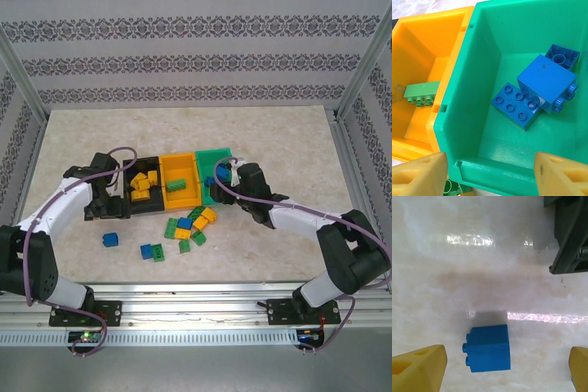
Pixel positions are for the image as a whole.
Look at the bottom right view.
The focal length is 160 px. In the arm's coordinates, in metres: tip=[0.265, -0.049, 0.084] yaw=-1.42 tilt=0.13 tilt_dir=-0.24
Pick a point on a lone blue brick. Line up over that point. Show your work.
Lone blue brick: pixel (488, 348)
Going straight down, the gripper lands at: (504, 305)
Error right in the picture ≈ -0.015 m
Error up in the picture ≈ -0.029 m
Picture right, in the arm's axes = (cos(yaw), sin(yaw)) = (cos(-1.42), sin(-1.42)) = (0.150, -0.989)
Picture up, in the arm's axes = (-sin(yaw), cos(yaw)) = (0.989, 0.150)
Move = error right × picture right + error up × picture up = -0.015 × (0.150, -0.989) + (-0.029) × (0.989, 0.150) = (-0.031, 0.010) m
New position = tip + move = (0.265, -0.049) + (-0.031, 0.010) = (0.234, -0.039) m
Distance to move = √((-0.031)² + 0.010²) = 0.033 m
Lined up to begin with (within 0.02 m)? 0.033 ≥ 0.02, so no
